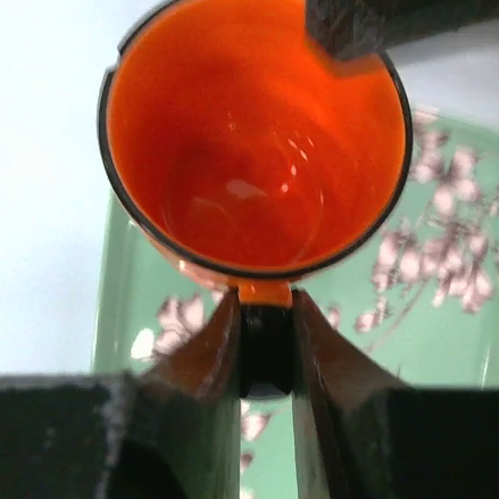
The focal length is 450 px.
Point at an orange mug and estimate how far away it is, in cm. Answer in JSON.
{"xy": [258, 155], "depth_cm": 18.9}
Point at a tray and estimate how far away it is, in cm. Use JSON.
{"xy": [427, 297], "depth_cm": 32.8}
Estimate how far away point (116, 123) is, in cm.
12.2
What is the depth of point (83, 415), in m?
0.03
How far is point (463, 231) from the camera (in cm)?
33.4
